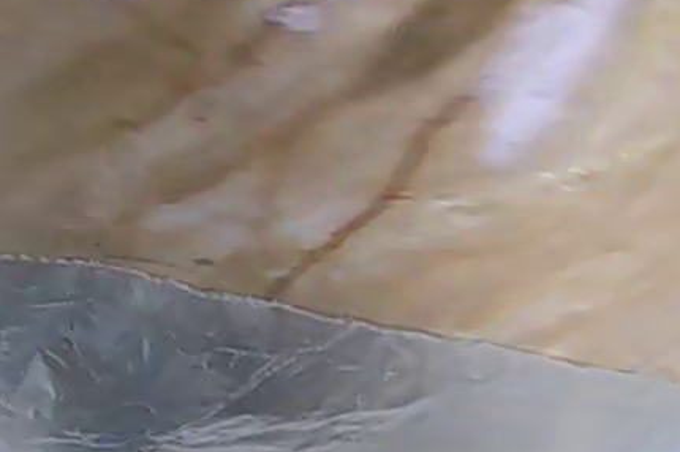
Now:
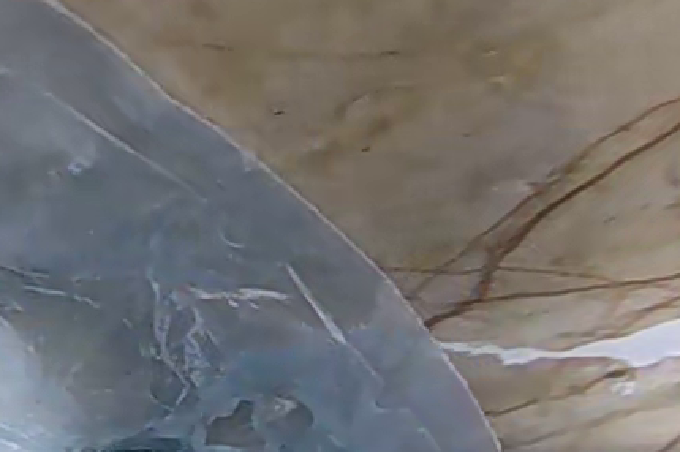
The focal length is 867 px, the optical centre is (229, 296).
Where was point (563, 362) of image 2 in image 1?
out of view
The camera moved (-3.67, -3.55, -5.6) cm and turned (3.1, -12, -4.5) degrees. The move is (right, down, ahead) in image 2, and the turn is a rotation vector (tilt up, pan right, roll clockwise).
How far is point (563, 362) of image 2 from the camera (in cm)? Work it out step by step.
Match in image 1: out of view, so can't triangulate
Depth ≈ 14.0 cm
